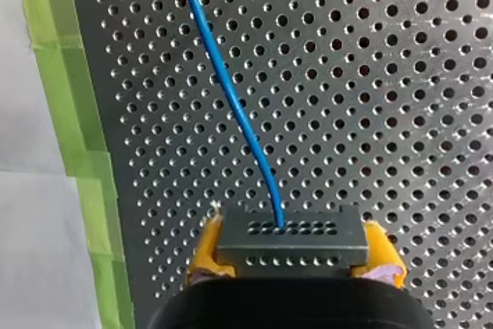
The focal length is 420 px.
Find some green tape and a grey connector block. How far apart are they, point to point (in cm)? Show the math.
Green tape: at (93, 175), depth ≈ 39.9 cm
Grey connector block: at (314, 249), depth ≈ 11.2 cm
Offset in the image plane ≈ 19.1 cm
Depth offset = 39.9 − 11.2 = 28.7 cm
Straight-line distance = √(offset in the image plane² + depth offset²) = √(19.1² + 28.7²) = 34.5 cm
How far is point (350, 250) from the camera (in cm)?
11.1
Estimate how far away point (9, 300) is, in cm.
49.9
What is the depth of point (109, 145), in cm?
38.4
